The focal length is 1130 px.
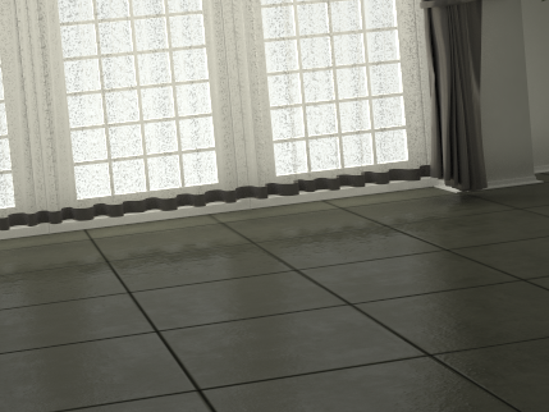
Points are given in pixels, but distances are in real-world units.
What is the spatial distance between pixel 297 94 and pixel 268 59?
225mm

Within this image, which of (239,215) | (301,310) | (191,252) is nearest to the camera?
(301,310)

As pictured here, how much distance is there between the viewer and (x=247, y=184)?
5.36 meters

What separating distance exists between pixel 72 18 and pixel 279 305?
195cm

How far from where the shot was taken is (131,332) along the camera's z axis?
3.47 metres

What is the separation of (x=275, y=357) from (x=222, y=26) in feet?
7.89

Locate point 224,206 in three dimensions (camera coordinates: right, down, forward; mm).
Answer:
(-248, 2, 5608)

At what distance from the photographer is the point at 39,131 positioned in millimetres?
5050

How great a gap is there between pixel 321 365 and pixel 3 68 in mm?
2605

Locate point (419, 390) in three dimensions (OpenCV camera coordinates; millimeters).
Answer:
(335, 430, 2747)

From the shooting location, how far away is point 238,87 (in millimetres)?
5292

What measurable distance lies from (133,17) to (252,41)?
1.84ft

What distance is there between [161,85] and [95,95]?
1.02ft

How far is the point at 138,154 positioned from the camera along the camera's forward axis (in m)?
5.15

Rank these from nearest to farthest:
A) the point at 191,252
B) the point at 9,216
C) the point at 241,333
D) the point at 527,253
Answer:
the point at 241,333 → the point at 527,253 → the point at 191,252 → the point at 9,216

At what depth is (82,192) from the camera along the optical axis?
5.06 m

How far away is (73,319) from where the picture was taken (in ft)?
12.1

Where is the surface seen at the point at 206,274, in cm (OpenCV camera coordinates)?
(-25, 25, 421)

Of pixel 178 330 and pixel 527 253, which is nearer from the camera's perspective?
pixel 178 330

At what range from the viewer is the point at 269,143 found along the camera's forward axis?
537 cm

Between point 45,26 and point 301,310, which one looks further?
point 45,26

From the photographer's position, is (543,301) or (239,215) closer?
(543,301)

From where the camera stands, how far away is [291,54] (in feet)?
17.5
